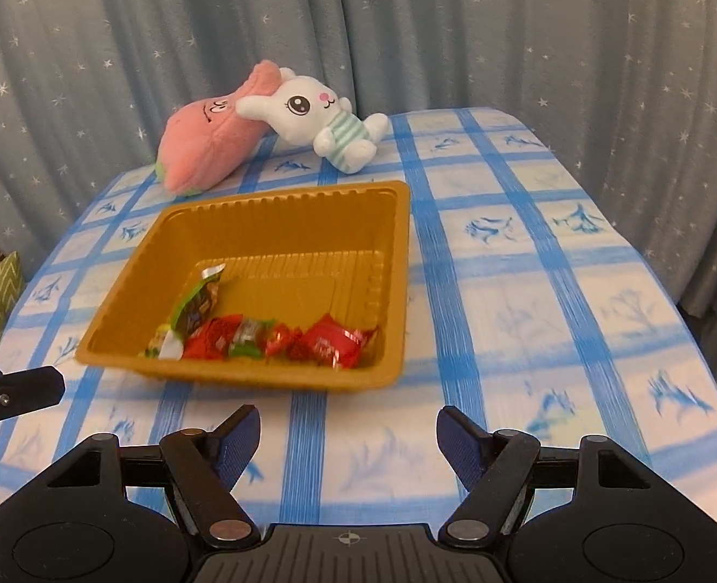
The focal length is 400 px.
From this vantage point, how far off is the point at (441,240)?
16.2 inches

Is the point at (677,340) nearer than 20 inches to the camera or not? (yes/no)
yes

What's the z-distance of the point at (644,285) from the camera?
12.9 inches

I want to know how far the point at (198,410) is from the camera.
12.0 inches

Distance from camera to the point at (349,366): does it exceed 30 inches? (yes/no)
no

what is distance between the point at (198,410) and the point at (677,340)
16.6 inches

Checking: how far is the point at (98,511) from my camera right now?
2.0 inches

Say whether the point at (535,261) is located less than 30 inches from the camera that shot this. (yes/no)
yes

